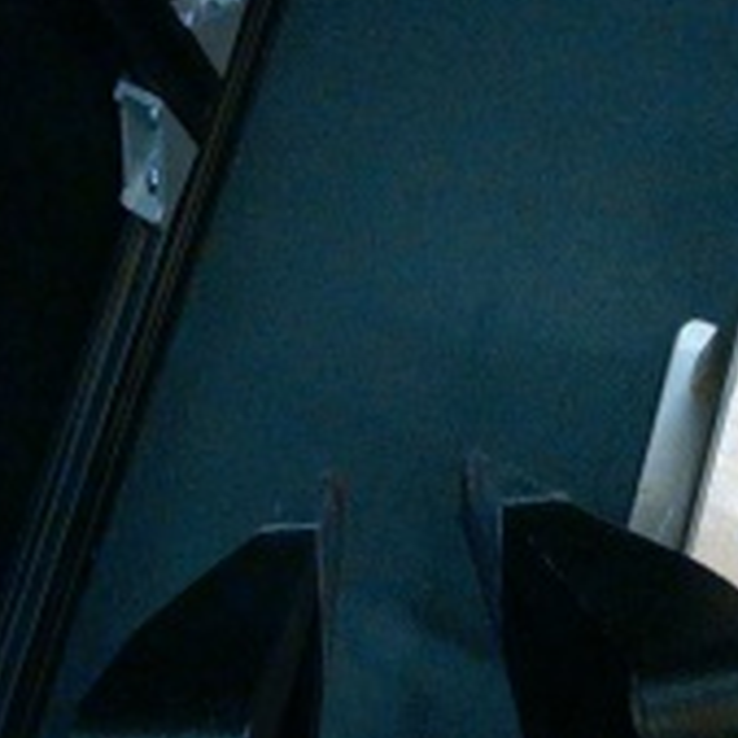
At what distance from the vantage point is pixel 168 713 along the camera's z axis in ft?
0.23

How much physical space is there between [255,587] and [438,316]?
0.534ft

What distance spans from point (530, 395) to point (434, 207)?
0.06 metres

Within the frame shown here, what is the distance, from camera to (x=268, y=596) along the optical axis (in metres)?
0.09

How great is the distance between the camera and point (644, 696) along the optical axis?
7.1cm

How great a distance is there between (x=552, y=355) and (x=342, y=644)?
0.347ft

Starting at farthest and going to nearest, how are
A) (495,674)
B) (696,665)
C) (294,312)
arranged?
(294,312) → (495,674) → (696,665)

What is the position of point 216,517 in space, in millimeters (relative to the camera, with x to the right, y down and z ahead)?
(-57, 42, 256)

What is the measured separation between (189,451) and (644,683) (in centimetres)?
21.4

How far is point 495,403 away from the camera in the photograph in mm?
240

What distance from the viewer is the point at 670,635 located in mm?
76

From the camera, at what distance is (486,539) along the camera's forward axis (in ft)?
0.43

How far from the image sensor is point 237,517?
25.4 cm

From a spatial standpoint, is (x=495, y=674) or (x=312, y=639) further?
(x=495, y=674)

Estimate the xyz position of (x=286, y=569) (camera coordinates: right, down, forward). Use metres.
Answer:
(-0.012, 0.022, 0.101)

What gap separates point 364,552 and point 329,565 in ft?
0.39

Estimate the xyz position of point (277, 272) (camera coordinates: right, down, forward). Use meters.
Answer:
(-0.035, -0.028, 0.266)

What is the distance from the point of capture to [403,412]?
0.25 metres

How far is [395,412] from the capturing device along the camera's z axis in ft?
0.81

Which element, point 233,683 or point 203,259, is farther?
point 203,259

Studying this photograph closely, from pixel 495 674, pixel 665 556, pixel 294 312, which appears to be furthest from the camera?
pixel 294 312
